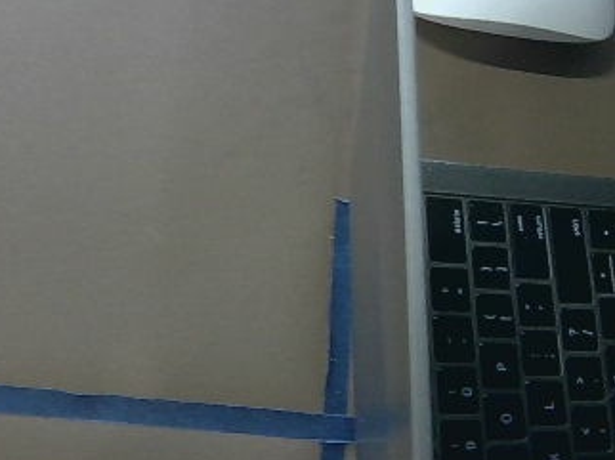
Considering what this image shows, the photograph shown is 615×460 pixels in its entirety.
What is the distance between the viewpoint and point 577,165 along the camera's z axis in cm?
39.6

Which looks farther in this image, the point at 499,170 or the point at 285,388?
the point at 499,170

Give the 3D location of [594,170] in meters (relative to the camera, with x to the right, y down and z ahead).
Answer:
(0.130, -0.027, 0.396)

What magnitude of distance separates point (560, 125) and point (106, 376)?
0.736 ft

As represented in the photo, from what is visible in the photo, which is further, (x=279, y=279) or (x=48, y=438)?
(x=279, y=279)

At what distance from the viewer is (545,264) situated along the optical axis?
365 millimetres

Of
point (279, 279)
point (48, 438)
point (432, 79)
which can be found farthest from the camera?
point (432, 79)

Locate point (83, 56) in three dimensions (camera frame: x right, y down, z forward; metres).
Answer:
(-0.093, -0.072, 0.367)

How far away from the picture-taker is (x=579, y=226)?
374mm

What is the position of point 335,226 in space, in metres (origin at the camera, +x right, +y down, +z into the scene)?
(0.011, -0.002, 0.368)

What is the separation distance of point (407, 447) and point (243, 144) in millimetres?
228

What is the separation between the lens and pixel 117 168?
1.174 ft

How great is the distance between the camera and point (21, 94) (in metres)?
0.358

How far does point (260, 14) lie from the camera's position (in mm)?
387

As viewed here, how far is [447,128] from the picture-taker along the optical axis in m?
0.388

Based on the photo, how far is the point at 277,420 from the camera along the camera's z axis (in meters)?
0.345

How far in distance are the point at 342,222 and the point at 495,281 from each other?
67 millimetres

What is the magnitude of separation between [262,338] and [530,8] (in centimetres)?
19.0

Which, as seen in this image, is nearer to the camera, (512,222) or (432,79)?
(512,222)

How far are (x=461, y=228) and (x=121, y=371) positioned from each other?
0.144 meters

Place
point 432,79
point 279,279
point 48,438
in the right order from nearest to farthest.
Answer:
point 48,438, point 279,279, point 432,79

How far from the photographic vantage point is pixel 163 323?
0.346 meters

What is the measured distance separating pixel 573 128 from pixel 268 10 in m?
0.149
